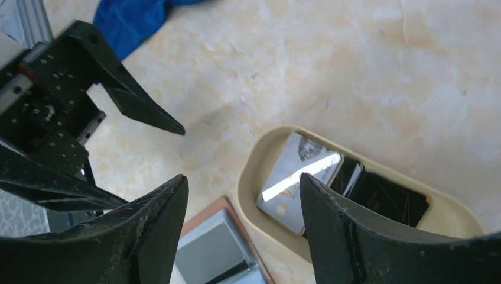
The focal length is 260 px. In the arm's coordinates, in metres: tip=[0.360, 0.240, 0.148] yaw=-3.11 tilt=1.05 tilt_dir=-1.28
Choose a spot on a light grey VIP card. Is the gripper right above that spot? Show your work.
Light grey VIP card: at (305, 157)
Where the gripper would land: (292, 178)
Error right in the picture ≈ 0.014 m
Error up in the picture ≈ 0.021 m
Picture right, in the arm's axes = (cos(yaw), sin(yaw)) = (cos(-3.11), sin(-3.11)) = (-1.000, -0.032)
Picture up, in the arm's axes = (-sin(yaw), cos(yaw)) = (0.032, -1.000)
Move = error right * picture right + error up * picture up = 0.014 * (-1.000, -0.032) + 0.021 * (0.032, -1.000) = (-0.013, -0.021) m
New position = tip + move = (0.360, 0.240) + (-0.013, -0.021) = (0.347, 0.219) m
Length of the move = sqrt((-0.013)^2 + (-0.021)^2) = 0.025 m
Lined up (within 0.02 m)? 0.025 >= 0.02, so no
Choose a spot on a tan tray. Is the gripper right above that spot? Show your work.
Tan tray: at (449, 220)
Where the gripper would land: (292, 178)
Error right in the picture ≈ 0.129 m
Error up in the picture ≈ -0.033 m
Picture right, in the arm's axes = (cos(yaw), sin(yaw)) = (cos(-3.11), sin(-3.11)) = (-1.000, -0.032)
Picture up, in the arm's axes = (-sin(yaw), cos(yaw)) = (0.032, -1.000)
Move = error right * picture right + error up * picture up = 0.129 * (-1.000, -0.032) + (-0.033) * (0.032, -1.000) = (-0.130, 0.029) m
New position = tip + move = (0.360, 0.240) + (-0.130, 0.029) = (0.230, 0.269) m
Length of the move = sqrt((-0.130)^2 + 0.029^2) = 0.133 m
Lined up (within 0.02 m)? 0.133 >= 0.02, so no
